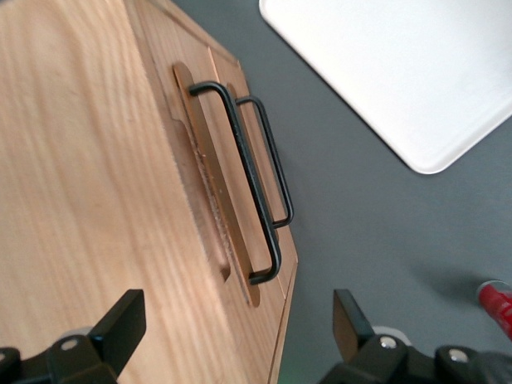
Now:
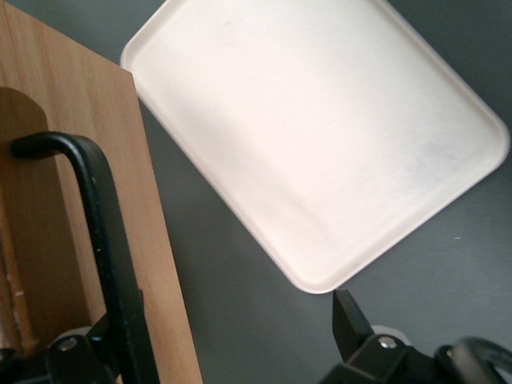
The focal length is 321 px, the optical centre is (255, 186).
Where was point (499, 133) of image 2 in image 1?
out of view
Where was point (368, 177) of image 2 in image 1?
[469, 81]
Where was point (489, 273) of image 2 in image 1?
out of view
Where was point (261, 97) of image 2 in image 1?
[380, 23]
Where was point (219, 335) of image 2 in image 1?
[348, 217]
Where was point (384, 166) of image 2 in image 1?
[483, 70]
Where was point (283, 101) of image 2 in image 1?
[399, 25]
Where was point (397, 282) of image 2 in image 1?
[493, 160]
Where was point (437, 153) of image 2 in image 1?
out of view
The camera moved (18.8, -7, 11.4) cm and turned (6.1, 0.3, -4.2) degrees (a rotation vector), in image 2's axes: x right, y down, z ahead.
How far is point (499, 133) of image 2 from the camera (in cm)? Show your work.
In image 1: out of view, so can't triangulate
Depth: about 32.2 cm
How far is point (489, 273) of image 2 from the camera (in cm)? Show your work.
In image 1: out of view, so can't triangulate
Depth: about 33.1 cm
